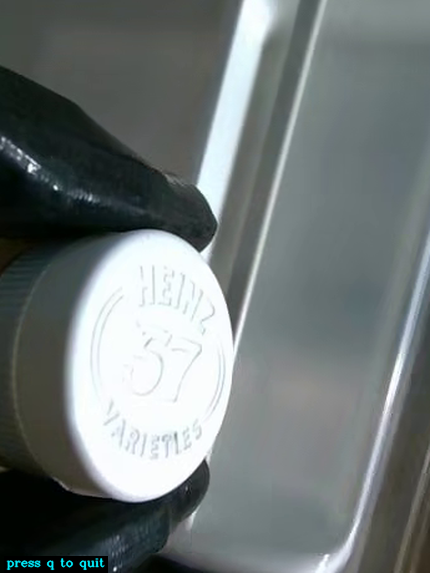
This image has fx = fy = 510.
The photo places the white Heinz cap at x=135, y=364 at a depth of 65 mm.
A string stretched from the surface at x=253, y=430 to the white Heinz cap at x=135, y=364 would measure 263 mm.
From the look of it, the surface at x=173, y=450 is 71 mm from the camera.
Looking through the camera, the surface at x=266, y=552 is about 289 mm away.
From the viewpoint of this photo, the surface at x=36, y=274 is 63 mm away.
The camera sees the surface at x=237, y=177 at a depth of 293 mm.
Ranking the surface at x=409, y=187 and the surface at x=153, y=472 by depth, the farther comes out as the surface at x=409, y=187.
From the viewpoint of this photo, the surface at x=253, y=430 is 313 mm away.
